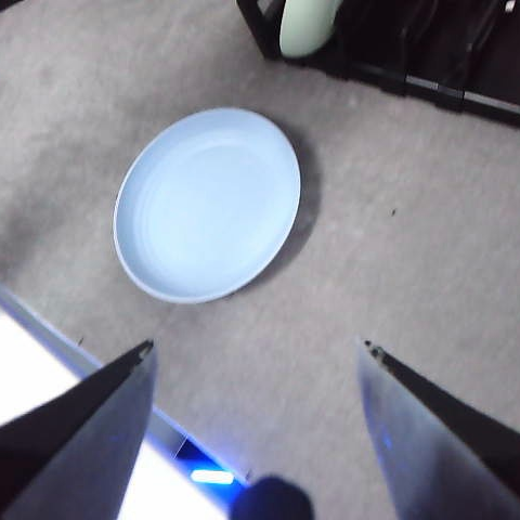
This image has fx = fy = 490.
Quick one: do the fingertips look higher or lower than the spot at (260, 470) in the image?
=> higher
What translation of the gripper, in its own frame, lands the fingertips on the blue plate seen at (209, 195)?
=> 5.6 cm to the left, 4.8 cm down and 37.2 cm forward
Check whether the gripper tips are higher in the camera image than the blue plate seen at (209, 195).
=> no
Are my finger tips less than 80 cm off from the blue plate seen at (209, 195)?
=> yes
